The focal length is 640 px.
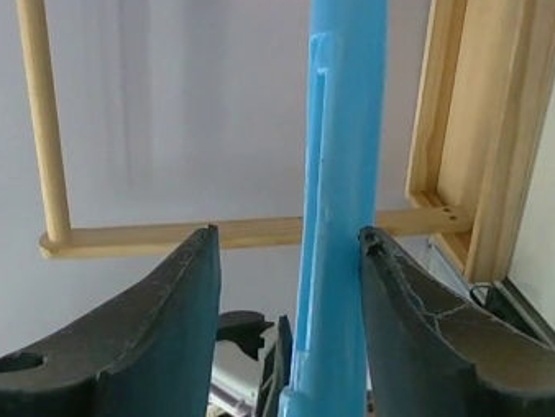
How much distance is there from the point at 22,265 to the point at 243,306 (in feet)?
1.129

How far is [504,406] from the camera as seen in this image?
0.048 m

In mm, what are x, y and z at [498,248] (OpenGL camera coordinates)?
(278, -50, -802)

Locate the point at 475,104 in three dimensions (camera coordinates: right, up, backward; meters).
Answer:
(0.269, 0.142, -0.856)

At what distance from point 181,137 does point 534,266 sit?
496mm

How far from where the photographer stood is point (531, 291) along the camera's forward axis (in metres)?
0.770

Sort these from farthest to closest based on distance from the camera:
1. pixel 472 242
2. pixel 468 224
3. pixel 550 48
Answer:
1. pixel 468 224
2. pixel 472 242
3. pixel 550 48

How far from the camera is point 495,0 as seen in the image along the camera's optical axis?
0.788 meters

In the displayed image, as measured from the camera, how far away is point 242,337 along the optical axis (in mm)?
707

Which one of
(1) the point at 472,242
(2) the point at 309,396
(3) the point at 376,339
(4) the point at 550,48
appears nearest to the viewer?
(3) the point at 376,339

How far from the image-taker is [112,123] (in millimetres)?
877

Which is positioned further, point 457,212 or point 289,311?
point 289,311

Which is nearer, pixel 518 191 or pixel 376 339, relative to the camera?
pixel 376 339

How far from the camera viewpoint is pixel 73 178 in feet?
2.966

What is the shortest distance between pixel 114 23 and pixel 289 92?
0.255m

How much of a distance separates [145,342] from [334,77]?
4.15 inches

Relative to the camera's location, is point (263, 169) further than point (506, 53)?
Yes

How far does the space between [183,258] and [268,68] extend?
2.580 ft

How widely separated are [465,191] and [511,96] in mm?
228

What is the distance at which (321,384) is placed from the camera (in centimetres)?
16.4

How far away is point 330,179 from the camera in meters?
0.166

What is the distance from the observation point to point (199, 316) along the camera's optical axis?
0.111 meters

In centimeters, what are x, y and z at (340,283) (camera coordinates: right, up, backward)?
(1.6, -1.9, -16.3)
